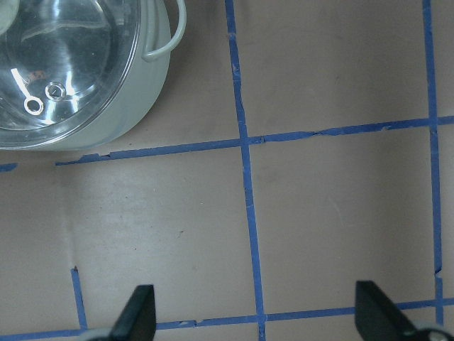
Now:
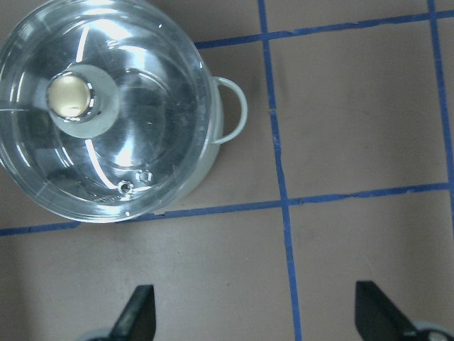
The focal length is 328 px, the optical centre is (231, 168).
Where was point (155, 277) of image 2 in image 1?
[102, 224]
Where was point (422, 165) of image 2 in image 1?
[400, 99]
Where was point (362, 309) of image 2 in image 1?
on the gripper
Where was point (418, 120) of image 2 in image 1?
[397, 46]
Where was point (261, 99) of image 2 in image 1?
[218, 20]
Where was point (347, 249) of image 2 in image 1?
[314, 193]
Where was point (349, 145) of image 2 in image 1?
[318, 76]
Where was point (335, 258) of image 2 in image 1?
[299, 203]
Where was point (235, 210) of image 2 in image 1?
[189, 150]
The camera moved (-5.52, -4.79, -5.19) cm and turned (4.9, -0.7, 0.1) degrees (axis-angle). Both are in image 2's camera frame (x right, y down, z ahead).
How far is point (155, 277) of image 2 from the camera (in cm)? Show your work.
Match in image 1: (102, 224)
Lens distortion: small
With the camera's turn undone = (102, 224) rotated by (-4.9, 0.7, -0.1) degrees = (104, 253)
Parallax in x = 104 − 155 = -51 px
Pixels from centre = 104 − 231 = -127 px
Depth = (focal length × move right − pixels from centre × move ahead) / parallax = (328 × (-5.52) − (-127) × (-5.19)) / (-51) = (-1810.56 − 659.13) / (-51) = -2469.69 / (-51) = 48.4 cm
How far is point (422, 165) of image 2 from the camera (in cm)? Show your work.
Match in image 1: (400, 99)
Lens distortion: small
With the camera's turn undone = (400, 99) rotated by (-4.9, 0.7, -0.1) degrees = (403, 127)
Parallax in y = 127 − 165 = -38 px
Pixels from centre = 127 − 168 = -41 px
Depth = (focal length × move down − pixels from centre × move ahead) / parallax = (328 × (-4.79) − (-41) × (-5.19)) / (-38) = (-1571.12 − 212.79) / (-38) = -1783.91 / (-38) = 46.9 cm
